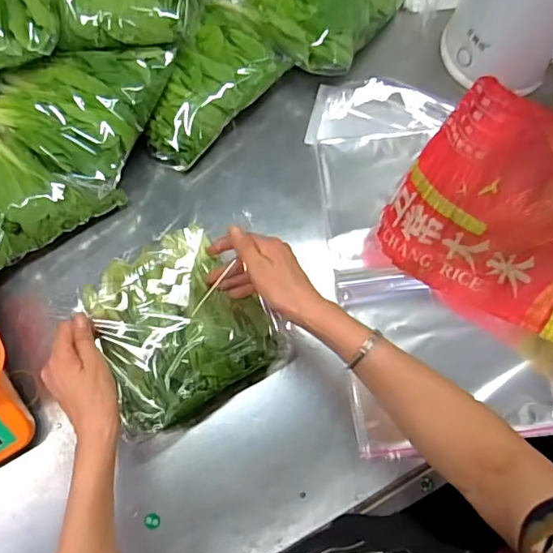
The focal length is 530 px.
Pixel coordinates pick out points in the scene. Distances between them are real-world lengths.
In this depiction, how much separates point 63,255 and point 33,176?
0.11m

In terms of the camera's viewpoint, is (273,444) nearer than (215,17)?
Yes

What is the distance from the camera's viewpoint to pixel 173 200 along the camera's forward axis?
26.30 inches

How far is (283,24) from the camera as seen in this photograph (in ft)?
2.21

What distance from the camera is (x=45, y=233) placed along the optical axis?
59.2 cm

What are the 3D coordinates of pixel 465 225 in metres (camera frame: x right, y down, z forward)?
(0.231, -0.060, 0.682)

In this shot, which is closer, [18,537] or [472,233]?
[18,537]

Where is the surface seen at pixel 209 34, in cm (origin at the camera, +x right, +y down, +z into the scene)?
(-8.6, -29.5, 66.7)

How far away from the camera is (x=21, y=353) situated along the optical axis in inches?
23.50

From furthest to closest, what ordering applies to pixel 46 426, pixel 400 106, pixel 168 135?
pixel 400 106, pixel 168 135, pixel 46 426

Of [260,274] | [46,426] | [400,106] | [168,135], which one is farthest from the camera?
[400,106]

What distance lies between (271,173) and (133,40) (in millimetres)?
224

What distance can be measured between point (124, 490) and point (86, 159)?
0.37 meters

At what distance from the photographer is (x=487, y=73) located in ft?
2.38

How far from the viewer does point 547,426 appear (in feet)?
1.89

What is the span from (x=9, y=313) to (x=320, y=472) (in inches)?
16.31

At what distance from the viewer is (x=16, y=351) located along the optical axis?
599 mm

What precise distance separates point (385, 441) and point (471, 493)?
5.98 inches

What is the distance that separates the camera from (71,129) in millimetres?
577

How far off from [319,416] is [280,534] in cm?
13.3

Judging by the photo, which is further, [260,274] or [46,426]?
[46,426]

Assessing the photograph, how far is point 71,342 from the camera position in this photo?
0.49m

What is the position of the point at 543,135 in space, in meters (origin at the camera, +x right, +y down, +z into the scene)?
(0.333, -0.174, 0.710)
